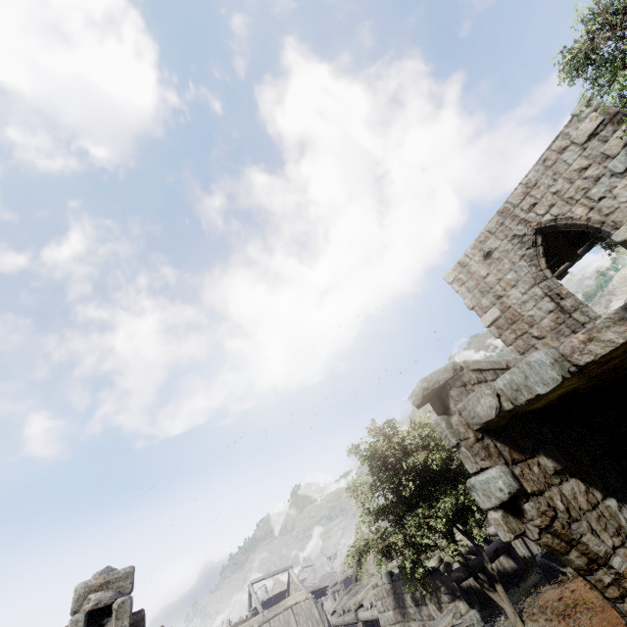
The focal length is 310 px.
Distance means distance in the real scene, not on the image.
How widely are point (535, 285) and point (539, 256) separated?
0.85 metres

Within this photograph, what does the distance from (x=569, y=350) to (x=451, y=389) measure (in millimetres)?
1661

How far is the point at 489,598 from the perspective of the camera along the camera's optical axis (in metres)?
17.2

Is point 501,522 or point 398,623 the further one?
point 398,623

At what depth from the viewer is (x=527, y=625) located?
10031 mm

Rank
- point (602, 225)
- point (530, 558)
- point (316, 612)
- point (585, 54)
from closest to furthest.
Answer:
point (602, 225) → point (585, 54) → point (530, 558) → point (316, 612)

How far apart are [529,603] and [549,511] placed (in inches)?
430

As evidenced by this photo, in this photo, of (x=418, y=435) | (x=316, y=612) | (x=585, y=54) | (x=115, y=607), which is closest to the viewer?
(x=115, y=607)

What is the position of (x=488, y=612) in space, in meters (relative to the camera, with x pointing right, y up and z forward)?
(8.21, -14.06, 14.73)

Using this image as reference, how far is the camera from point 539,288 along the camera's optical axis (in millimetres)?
8945

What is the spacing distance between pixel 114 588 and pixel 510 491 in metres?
5.97

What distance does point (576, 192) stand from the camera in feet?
26.8

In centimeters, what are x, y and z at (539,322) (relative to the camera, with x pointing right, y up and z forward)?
(645, -27, 895)

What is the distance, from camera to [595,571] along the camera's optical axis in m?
3.81

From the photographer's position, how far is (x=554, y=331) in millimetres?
8641

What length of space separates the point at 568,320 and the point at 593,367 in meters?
5.25

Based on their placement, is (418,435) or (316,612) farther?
(316,612)

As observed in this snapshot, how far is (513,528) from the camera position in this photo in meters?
3.95

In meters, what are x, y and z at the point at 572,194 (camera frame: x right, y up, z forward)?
(6.81, 3.13, 8.24)

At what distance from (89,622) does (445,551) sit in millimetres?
10295

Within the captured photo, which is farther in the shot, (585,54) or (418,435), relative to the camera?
(418,435)

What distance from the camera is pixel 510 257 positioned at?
31.5 feet

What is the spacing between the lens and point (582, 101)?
26.3 ft
